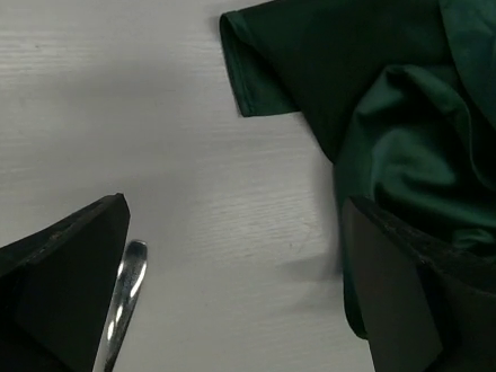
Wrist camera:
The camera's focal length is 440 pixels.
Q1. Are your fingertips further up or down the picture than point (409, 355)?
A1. Up

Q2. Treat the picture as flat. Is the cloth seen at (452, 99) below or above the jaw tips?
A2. Above

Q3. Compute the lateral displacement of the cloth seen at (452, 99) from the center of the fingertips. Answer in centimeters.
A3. Right by 12.9 centimeters

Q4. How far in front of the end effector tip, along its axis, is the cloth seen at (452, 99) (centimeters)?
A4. Roughly 11.3 centimeters

